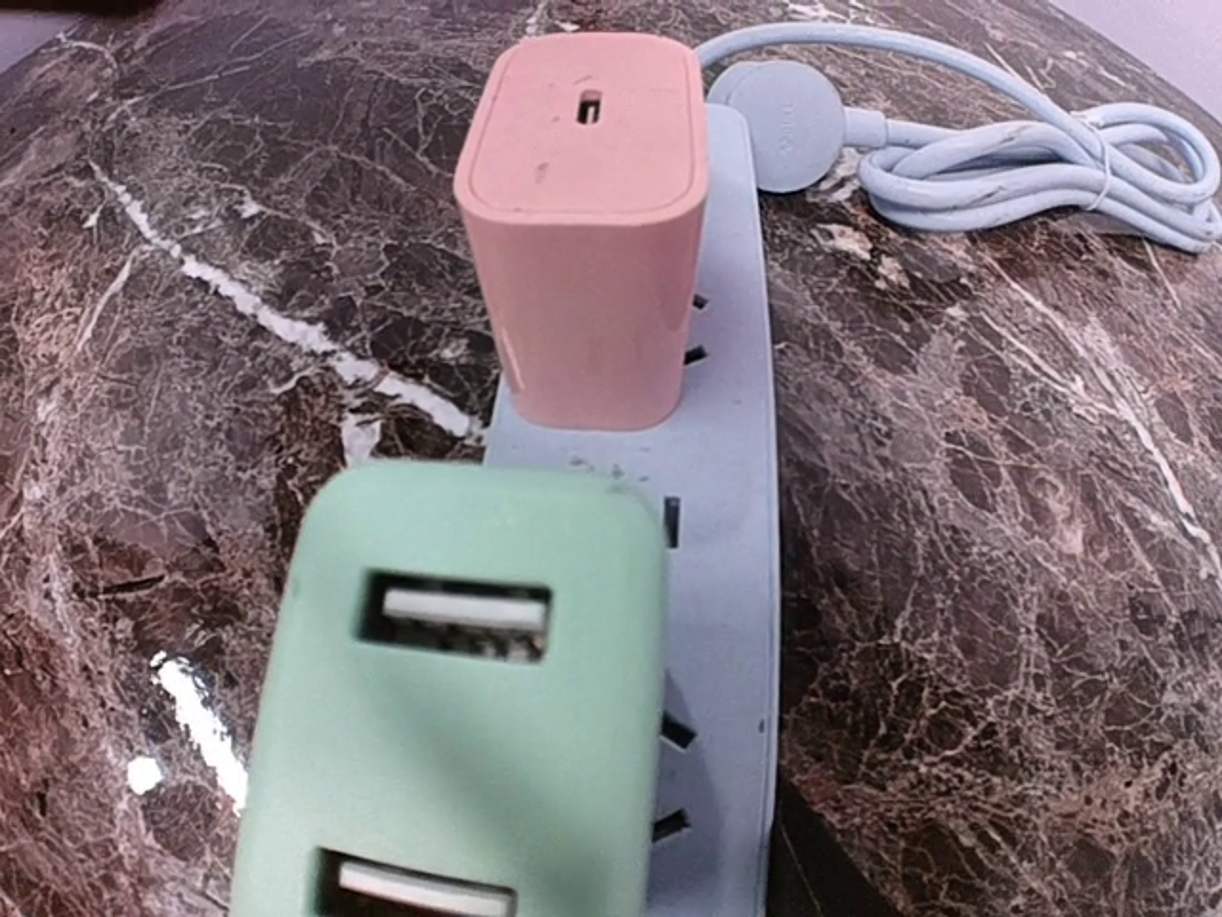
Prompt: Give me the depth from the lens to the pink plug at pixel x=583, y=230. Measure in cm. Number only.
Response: 6.5

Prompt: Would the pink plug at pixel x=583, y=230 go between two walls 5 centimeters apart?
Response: yep

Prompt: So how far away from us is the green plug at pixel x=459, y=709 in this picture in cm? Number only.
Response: 5.0

